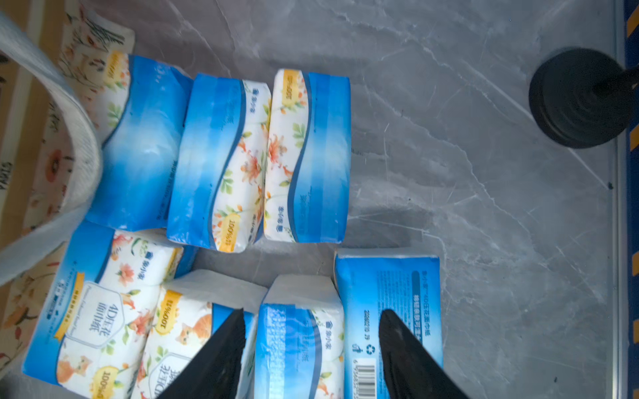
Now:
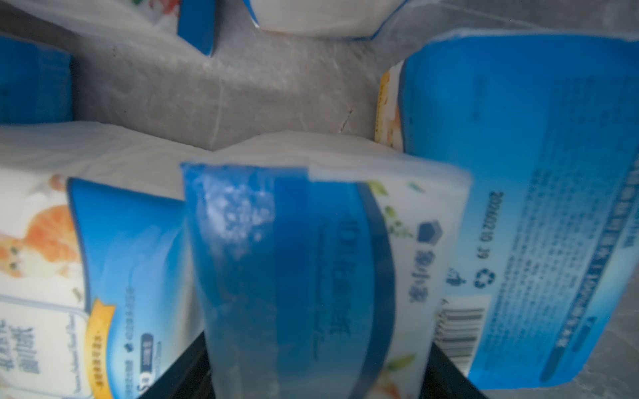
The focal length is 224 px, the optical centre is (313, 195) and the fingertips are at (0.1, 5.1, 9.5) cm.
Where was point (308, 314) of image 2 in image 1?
[295, 353]
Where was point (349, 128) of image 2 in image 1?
[322, 271]
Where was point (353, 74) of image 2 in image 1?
[323, 246]
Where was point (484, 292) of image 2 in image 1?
[372, 356]
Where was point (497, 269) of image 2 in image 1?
[375, 345]
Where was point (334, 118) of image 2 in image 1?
[314, 266]
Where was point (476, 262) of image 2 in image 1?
[365, 341]
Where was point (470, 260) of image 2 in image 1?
[362, 340]
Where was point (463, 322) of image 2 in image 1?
[366, 373]
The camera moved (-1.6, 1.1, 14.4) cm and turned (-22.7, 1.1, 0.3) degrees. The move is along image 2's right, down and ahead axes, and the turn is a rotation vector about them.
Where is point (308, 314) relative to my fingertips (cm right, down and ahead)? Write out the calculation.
In image 1: (295, 353)
Lens distortion: small, but non-square pixels can throw off triangulation
Depth by eye ≈ 5.3 cm
Right of the camera ≈ -0.1 cm
Down from the camera ≈ 2.6 cm
Offset = (right, down, depth) − fingertips = (-0.1, 2.6, 5.3) − (0.1, 5.1, 9.5) = (-0.2, -2.5, -4.2) cm
Is that point where the fingertips would close? no
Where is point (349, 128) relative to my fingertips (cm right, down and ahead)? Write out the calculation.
In image 1: (322, 271)
Lens distortion: small, but non-square pixels can throw off triangulation
Depth by eye ≈ 13.1 cm
Right of the camera ≈ 2.1 cm
Down from the camera ≈ -3.6 cm
Offset = (right, down, depth) − fingertips = (2.1, -3.6, 13.1) − (0.1, 5.1, 9.5) = (2.0, -8.7, 3.6) cm
Is that point where the fingertips would close? no
